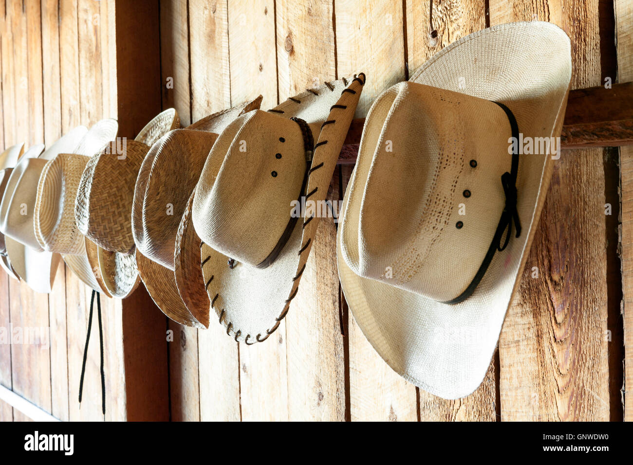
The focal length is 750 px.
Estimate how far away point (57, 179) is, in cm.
131.6
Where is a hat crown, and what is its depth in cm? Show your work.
Location: (427, 188)
Edges: (406, 289), (448, 92)
Size in the image = √((448 − 406)² + (289 − 92)²) = 201 px
Physical size ≈ 18.9 cm
Distance = focal length × physical size / size in the image = 750 × 18.9 / 201 = 70.5 cm
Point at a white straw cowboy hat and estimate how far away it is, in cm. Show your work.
Location: (451, 201)
Edges: (400, 373), (506, 24)
Size in the image = √((506 − 400)² + (373 − 24)²) = 365 px
Physical size ≈ 34.6 cm
Distance = focal length × physical size / size in the image = 750 × 34.6 / 365 = 71.1 cm
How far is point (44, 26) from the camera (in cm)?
183.0
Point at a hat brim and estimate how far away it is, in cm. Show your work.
Location: (476, 320)
Edges: (415, 383), (534, 21)
Size in the image = √((534 − 415)² + (383 − 21)²) = 381 px
Physical size ≈ 38.0 cm
Distance = focal length × physical size / size in the image = 750 × 38.0 / 381 = 74.8 cm
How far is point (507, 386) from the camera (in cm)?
83.1
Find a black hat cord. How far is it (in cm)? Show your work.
Location: (86, 348)
Edges: (94, 290), (103, 413)
Size in the image = √((103 − 94)² + (413 − 290)²) = 123 px
Physical size ≈ 22.2 cm
Distance = focal length × physical size / size in the image = 750 × 22.2 / 123 = 135.4 cm
